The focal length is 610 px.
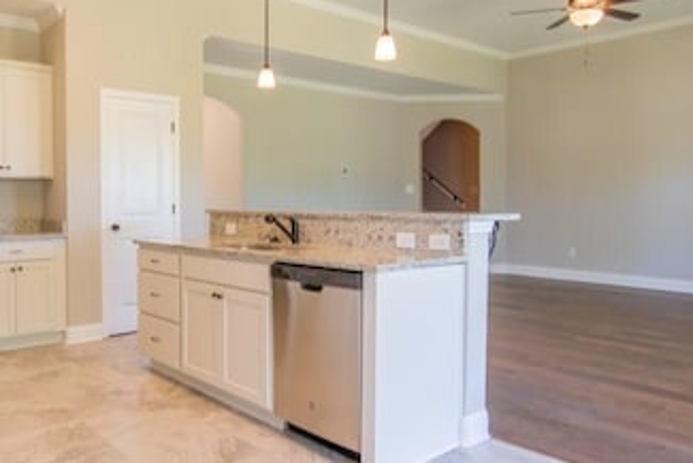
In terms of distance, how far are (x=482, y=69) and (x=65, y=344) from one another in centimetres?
640

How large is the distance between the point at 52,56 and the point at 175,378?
282 centimetres

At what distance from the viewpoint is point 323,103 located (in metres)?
8.48

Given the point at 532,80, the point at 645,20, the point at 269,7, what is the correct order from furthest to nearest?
the point at 532,80, the point at 645,20, the point at 269,7

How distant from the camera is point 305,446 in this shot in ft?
9.36

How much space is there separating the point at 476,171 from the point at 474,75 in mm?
3058

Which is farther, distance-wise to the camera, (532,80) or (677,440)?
(532,80)

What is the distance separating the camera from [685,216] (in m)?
7.33

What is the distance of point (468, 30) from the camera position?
7524 mm

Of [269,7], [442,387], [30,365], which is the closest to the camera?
[442,387]

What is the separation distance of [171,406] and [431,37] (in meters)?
5.83

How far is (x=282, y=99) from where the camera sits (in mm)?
8011

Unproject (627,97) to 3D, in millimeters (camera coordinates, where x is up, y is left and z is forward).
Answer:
(1678, -3451, 7699)

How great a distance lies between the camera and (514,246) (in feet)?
29.3

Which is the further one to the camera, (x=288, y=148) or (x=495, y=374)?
(x=288, y=148)

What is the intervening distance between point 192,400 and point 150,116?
256 centimetres

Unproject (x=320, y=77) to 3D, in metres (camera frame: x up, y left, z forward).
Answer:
(2.01, 0.35, 7.81)

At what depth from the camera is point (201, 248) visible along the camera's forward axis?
131 inches

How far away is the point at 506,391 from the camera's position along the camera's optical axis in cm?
374

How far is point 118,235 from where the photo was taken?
189 inches

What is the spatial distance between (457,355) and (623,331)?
304cm

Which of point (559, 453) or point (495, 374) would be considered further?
point (495, 374)

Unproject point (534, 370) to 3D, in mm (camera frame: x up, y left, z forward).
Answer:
(-918, -1238, 4197)
